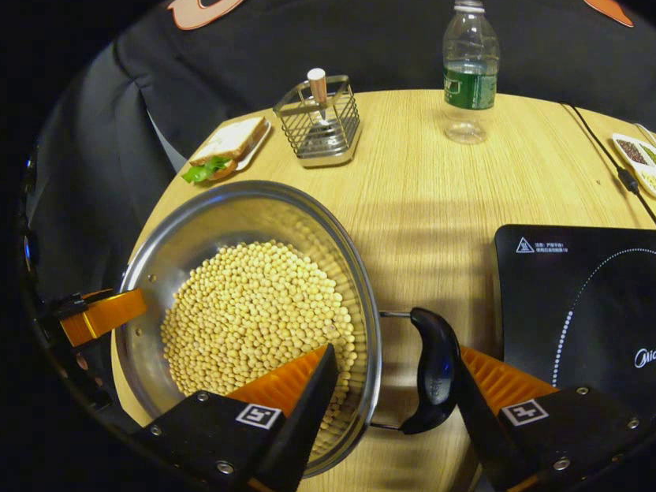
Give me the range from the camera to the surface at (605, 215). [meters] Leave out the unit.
0.145
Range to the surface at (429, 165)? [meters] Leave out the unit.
0.266
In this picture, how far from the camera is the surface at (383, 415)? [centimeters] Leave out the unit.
15.0
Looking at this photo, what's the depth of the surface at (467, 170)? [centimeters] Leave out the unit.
24.3
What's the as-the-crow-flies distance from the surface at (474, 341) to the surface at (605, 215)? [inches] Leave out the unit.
8.8
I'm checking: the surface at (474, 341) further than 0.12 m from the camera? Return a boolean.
True
